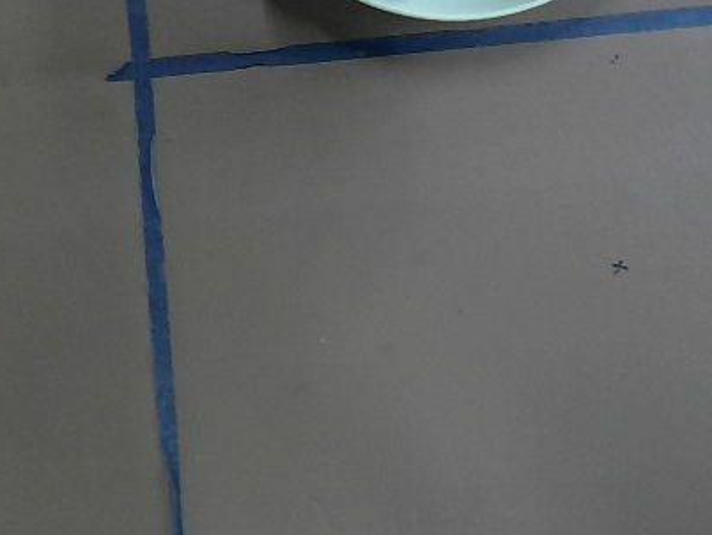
1. What depth does the camera see point (390, 87) at? Answer in inches.
16.5 inches
2. What's the distance to point (657, 394) from the camera position? Answer in inches.
16.8 inches
3. what is distance of point (624, 131) to the camera
Answer in inches.
16.5 inches
